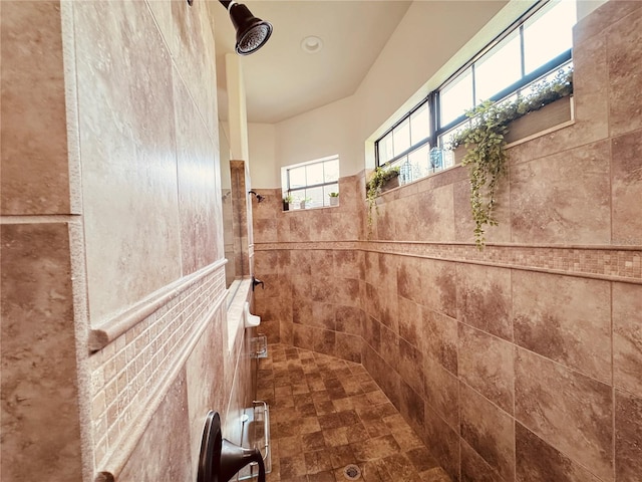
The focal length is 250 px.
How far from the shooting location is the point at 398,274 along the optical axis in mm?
2168

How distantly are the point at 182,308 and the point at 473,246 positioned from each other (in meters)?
1.46

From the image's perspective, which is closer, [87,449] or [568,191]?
[87,449]

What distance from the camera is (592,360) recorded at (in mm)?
920

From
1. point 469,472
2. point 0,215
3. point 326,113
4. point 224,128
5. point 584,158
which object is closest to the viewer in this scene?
point 0,215

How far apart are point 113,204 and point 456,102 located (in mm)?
2101

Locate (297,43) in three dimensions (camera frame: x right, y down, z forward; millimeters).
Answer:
(-204, -1709, 2160)

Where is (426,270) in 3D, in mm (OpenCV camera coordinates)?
(762, 213, 1793)

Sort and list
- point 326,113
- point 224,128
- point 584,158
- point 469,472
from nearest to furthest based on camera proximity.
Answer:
point 584,158, point 469,472, point 224,128, point 326,113

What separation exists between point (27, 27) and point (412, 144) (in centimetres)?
236

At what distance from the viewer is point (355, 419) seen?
2.11 metres

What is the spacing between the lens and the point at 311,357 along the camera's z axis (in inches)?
124

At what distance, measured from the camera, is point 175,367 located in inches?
17.2

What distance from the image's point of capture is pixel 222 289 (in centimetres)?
100

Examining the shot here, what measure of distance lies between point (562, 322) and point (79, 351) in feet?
4.76

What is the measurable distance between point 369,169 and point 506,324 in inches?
78.0

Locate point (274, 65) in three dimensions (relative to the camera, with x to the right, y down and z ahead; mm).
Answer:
(-453, -1700, 2420)

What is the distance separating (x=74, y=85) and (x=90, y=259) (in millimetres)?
164

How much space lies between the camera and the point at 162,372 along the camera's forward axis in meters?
0.39

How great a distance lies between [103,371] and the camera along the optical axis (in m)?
0.25

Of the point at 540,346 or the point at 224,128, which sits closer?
the point at 540,346

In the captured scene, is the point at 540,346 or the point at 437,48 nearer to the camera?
the point at 540,346

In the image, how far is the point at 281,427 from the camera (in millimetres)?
2045
